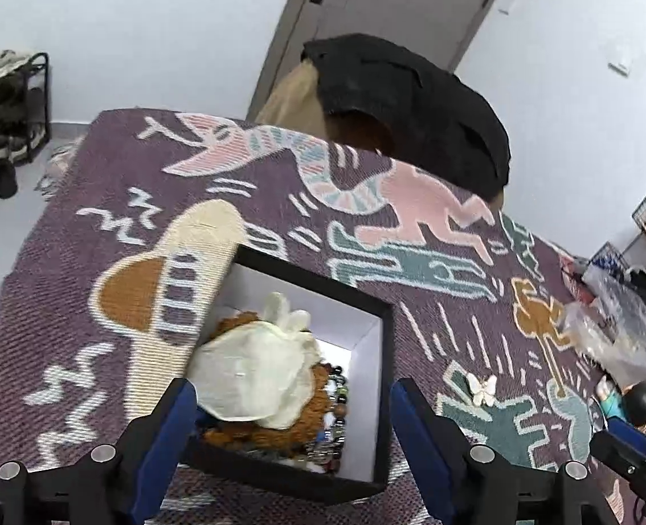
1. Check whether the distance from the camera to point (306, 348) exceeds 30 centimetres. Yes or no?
No
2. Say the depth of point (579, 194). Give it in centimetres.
89.4
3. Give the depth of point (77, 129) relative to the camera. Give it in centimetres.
132.1
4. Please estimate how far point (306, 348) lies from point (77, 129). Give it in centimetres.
179.3
